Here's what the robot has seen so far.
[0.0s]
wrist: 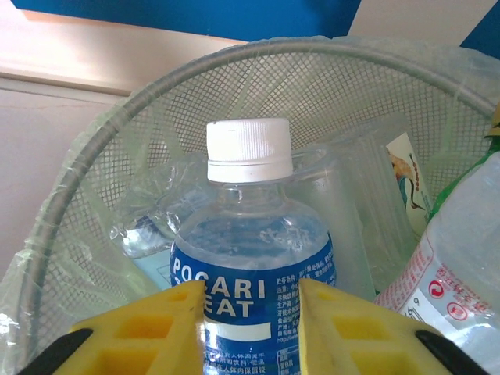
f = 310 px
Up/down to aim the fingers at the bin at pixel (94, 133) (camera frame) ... up
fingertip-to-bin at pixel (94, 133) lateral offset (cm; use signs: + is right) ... -7.9
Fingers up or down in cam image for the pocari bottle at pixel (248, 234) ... up
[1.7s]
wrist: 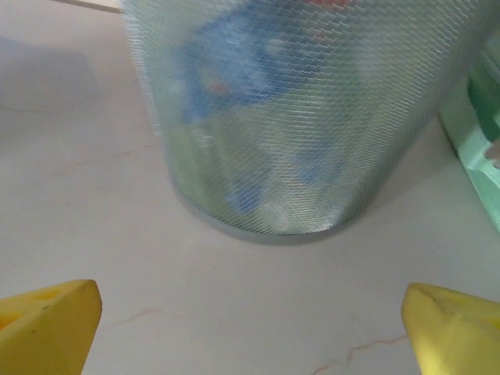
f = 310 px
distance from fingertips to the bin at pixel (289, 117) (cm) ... 8.8
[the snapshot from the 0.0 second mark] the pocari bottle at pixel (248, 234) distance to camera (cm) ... 9.8
